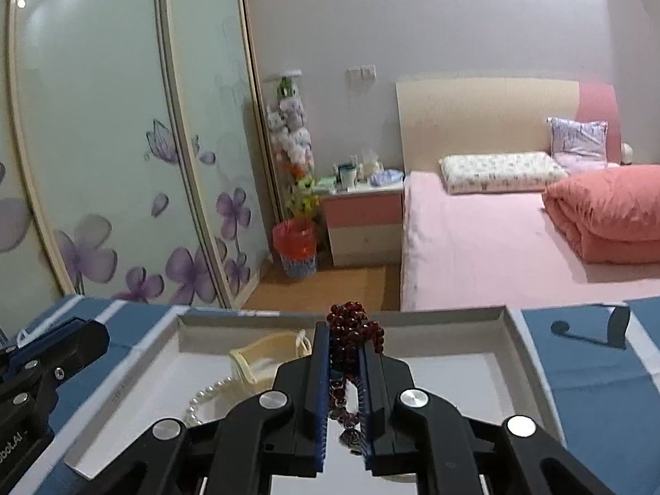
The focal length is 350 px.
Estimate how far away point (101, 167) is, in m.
0.95
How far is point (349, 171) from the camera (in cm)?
198.0
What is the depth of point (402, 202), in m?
1.84
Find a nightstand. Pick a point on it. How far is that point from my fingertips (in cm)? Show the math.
Where the fingertips would meet: pixel (345, 340), depth ≈ 12.9 cm
Nightstand: pixel (364, 218), depth ≈ 192.1 cm
Ahead = object depth - fingertip depth = 192.1 - 12.9 = 179.2 cm
Right of the fingertips ≈ 11.6 cm
Down from the fingertips ≈ -18.3 cm
Straight-line distance = √(ahead² + right² + down²) = √(179.2² + 11.6² + (-18.3)²) = 180.5 cm
